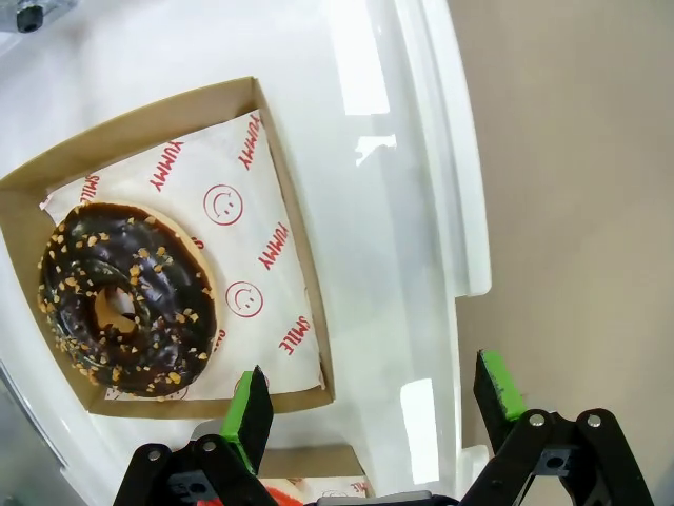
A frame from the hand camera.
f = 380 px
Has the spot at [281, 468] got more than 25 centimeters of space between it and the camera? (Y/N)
N
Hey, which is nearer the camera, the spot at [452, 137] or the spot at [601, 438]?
spot at [601, 438]
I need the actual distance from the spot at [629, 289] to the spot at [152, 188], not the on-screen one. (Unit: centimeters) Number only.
25.9
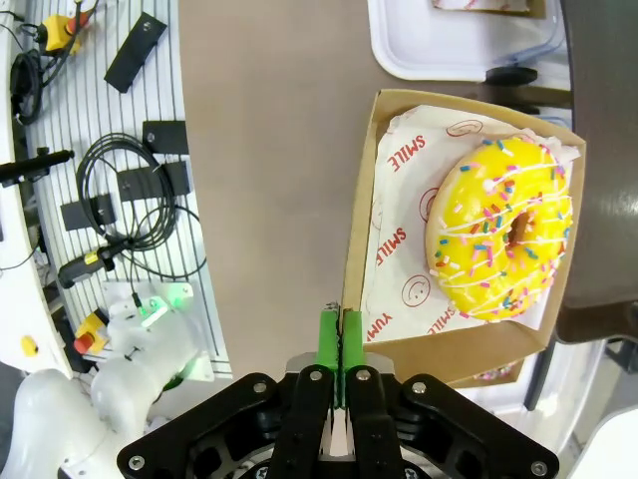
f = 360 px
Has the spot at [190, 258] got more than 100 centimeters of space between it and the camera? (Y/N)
N
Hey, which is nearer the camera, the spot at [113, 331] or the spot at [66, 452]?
spot at [66, 452]
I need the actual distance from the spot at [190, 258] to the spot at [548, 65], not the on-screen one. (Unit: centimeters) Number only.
66.1
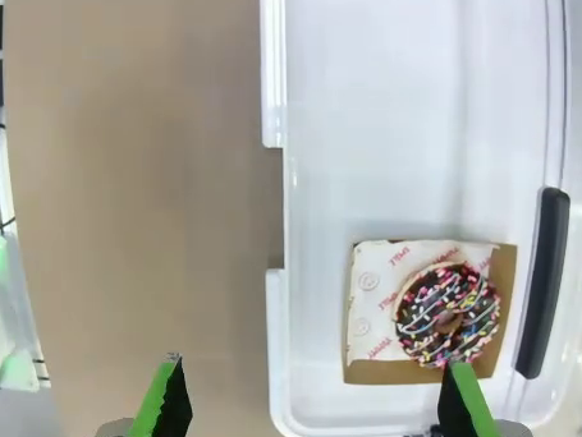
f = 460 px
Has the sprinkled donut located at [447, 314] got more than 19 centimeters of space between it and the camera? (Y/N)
Y
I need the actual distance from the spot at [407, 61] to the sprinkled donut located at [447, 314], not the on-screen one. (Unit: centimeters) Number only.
20.7
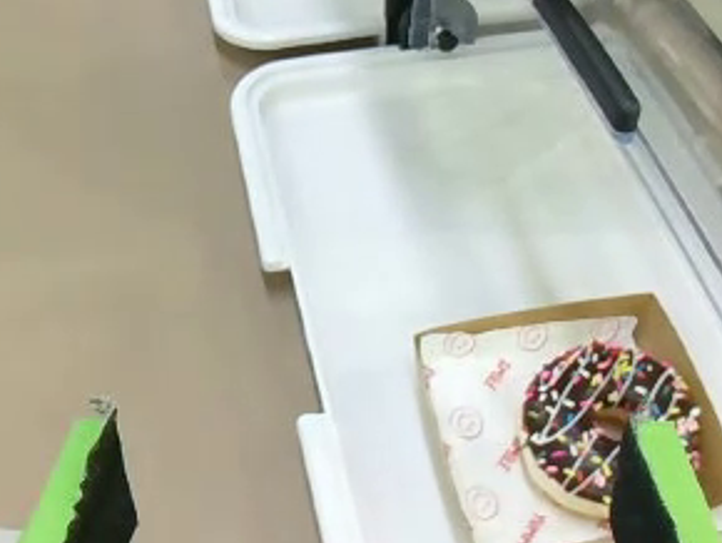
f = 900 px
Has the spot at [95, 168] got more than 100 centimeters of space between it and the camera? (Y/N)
N
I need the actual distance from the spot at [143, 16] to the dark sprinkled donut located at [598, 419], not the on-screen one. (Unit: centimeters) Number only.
48.6
